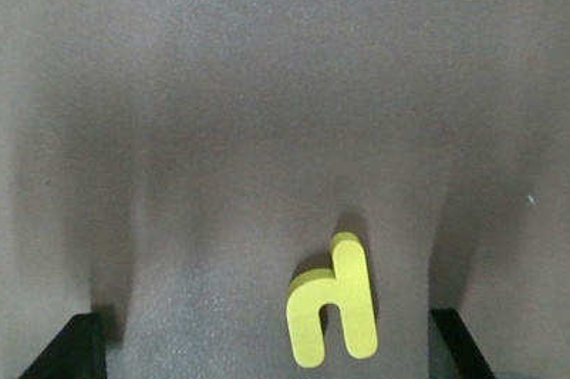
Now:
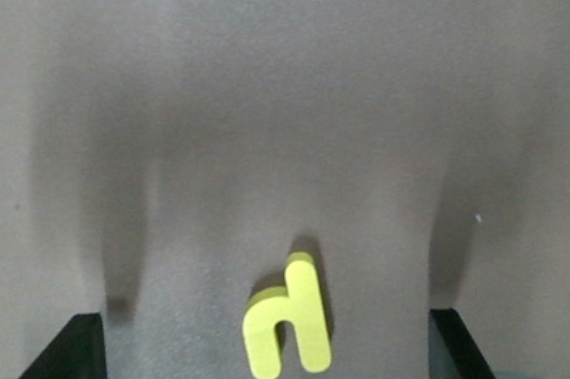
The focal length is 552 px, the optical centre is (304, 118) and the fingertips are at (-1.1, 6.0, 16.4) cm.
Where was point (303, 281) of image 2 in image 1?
[351, 262]
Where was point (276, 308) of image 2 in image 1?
[322, 291]
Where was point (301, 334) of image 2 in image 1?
[347, 318]
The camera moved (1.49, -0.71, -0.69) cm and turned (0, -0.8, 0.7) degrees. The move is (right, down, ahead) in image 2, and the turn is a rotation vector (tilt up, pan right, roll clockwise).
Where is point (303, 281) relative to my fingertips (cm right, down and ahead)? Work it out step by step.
In image 1: (351, 262)
Lens distortion: small
Without the rotation = (351, 262) rotated by (0, 0.8, -0.7) degrees = (361, 262)
Parallax in x = 361 - 303 = 58 px
Pixels from centre = 361 - 304 = 57 px
Depth = (focal length * move right - pixels from centre * move ahead) / parallax = (552 * 1.49 - 57 * (-0.69)) / 58 = (822.48 - (-39.33)) / 58 = 861.81 / 58 = 14.9 cm
Right of the camera = (x - centre x) * depth / focal length = (303 - 304) * 14.9 / 552 = 0.0 cm
Down from the camera = (y - centre y) * depth / focal length = (281 - 118) * 14.9 / 552 = 4.4 cm
From the fingertips = (right, down, depth) - fingertips = (0.0, 4.4, 14.9) - (-1.1, 6.0, 16.4) = (1.1, -1.6, -1.5) cm
If I closed now, would that point be between the fingertips? maybe
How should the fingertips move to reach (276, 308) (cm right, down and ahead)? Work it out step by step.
In image 1: (322, 291)
Lens distortion: small
Without the rotation = (322, 291) rotated by (0, 0.8, -0.7) degrees = (332, 291)
Parallax in x = 332 - 276 = 56 px
Pixels from centre = 332 - 304 = 28 px
Depth = (focal length * move right - pixels from centre * move ahead) / parallax = (552 * 1.49 - 28 * (-0.69)) / 56 = (822.48 - (-19.32)) / 56 = 841.8 / 56 = 15.0 cm
Right of the camera = (x - centre x) * depth / focal length = (276 - 304) * 15.0 / 552 = -0.8 cm
Down from the camera = (y - centre y) * depth / focal length = (308 - 118) * 15.0 / 552 = 5.2 cm
From the fingertips = (right, down, depth) - fingertips = (-0.8, 5.2, 15.0) - (-1.1, 6.0, 16.4) = (0.3, -0.8, -1.4) cm
If I closed now, would that point be between the fingertips? yes
